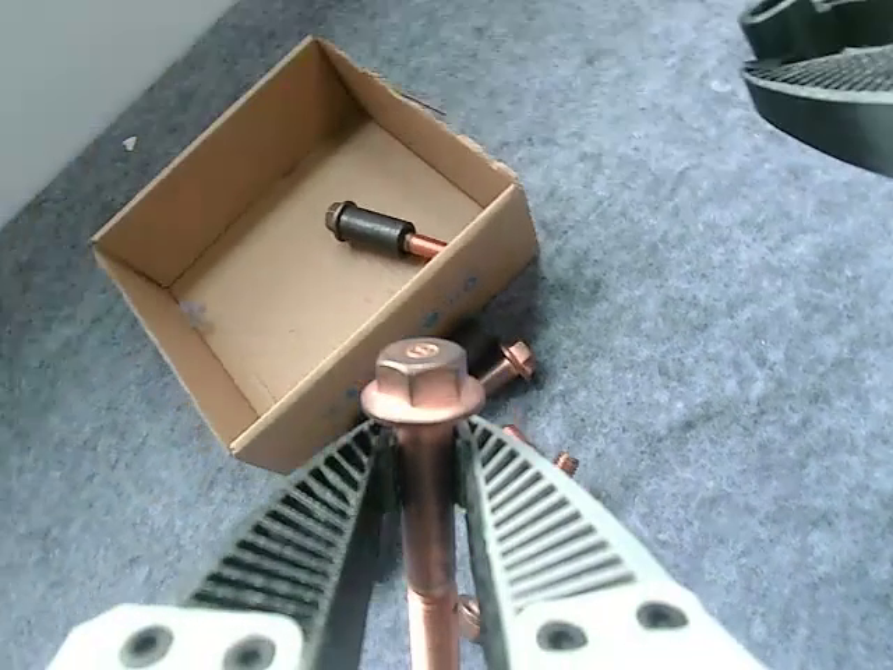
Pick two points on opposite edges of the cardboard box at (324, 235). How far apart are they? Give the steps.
Physical span ≈ 15.6 cm
Edges: (175, 371), (446, 125)
Span in pixels = sqrt((446 - 175)^2 + (371 - 125)^2) = 366 px
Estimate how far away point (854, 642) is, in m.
0.200
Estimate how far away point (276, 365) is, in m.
0.307
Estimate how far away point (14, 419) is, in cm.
35.3
